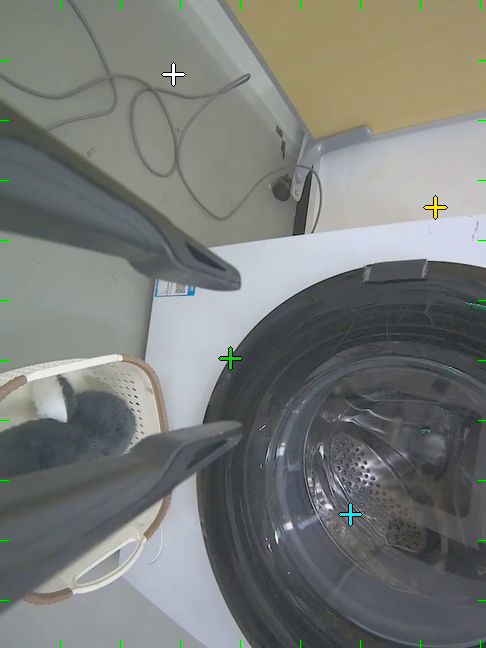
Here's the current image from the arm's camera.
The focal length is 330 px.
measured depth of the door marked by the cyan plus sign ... 15 in
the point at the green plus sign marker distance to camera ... 18 in
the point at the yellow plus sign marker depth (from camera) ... 34 in
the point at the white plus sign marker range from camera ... 29 in
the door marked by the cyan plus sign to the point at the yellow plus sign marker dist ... 32 in
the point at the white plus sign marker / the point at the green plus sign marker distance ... 25 in
